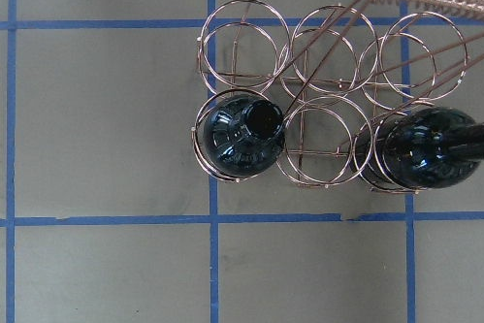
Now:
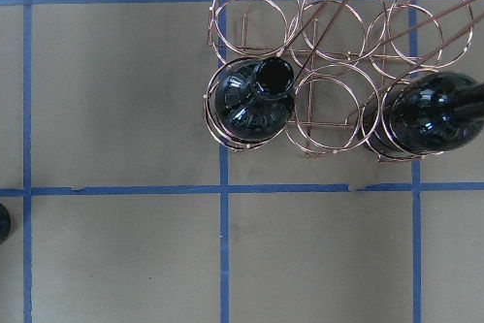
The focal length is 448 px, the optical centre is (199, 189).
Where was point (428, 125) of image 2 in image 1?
[422, 162]
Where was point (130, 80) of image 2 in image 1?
[117, 107]
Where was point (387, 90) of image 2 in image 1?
[380, 122]
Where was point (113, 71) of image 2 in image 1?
[100, 97]
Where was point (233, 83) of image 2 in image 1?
[221, 119]
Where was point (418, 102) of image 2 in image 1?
[412, 138]
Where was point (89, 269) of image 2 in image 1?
[74, 301]
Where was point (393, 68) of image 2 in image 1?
[385, 96]
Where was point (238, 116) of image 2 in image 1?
[226, 152]
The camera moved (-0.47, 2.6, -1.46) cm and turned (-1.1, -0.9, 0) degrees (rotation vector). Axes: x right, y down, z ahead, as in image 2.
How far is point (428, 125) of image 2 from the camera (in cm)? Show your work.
Match in image 1: (422, 162)
Lens distortion: small
With the camera's turn undone = (422, 162) rotated by (1.1, 0.9, 0) degrees = (431, 153)
Shift in y = 153 - 125 = 28 px
Pixels from centre = 153 - 189 = -36 px
Depth = (focal length * move down - pixels from centre * move ahead) / shift = (448 * 2.6 - (-36) * (-1.46)) / 28 = (1164.8 - 52.56) / 28 = 1112.24 / 28 = 39.7 cm
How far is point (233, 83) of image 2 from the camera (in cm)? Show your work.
Match in image 1: (221, 119)
Lens distortion: small
With the camera's turn undone = (221, 119) rotated by (1.1, 0.9, 0) degrees = (228, 110)
Shift in y = 110 - 83 = 27 px
Pixels from centre = 110 - 189 = -79 px
Depth = (focal length * move down - pixels from centre * move ahead) / shift = (448 * 2.6 - (-79) * (-1.46)) / 27 = (1164.8 - 115.34) / 27 = 1049.46 / 27 = 38.9 cm
